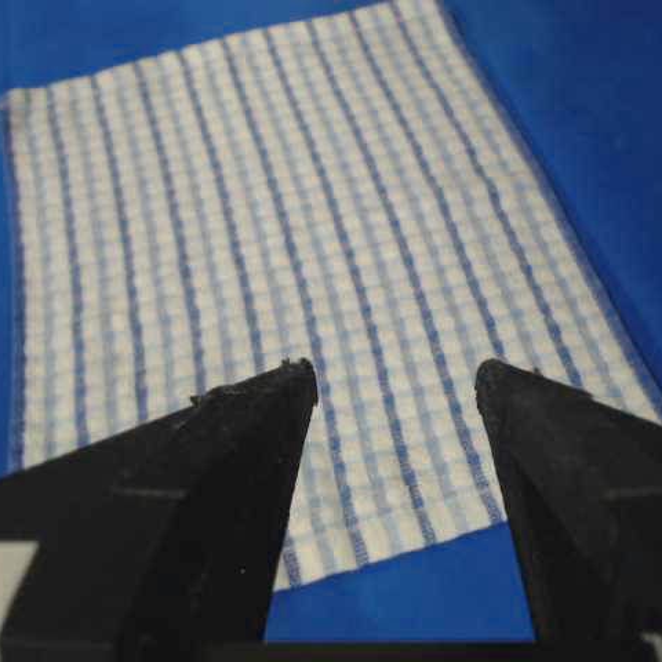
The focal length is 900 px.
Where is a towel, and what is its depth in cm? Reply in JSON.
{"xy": [315, 189], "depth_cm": 47.7}
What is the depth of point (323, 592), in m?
0.341
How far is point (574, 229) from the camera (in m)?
0.451
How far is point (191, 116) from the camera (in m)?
0.522
